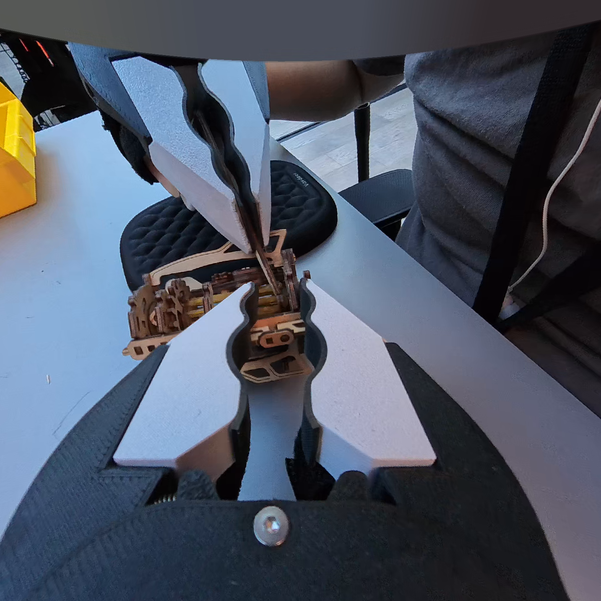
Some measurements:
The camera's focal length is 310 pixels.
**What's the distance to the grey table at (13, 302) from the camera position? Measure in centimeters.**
25.3cm

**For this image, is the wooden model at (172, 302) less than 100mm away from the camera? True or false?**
false

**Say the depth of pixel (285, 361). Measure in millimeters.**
145mm

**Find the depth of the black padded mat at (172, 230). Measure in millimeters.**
259mm

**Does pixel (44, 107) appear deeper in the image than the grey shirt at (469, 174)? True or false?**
true

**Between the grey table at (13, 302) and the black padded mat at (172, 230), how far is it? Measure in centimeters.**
15.3cm

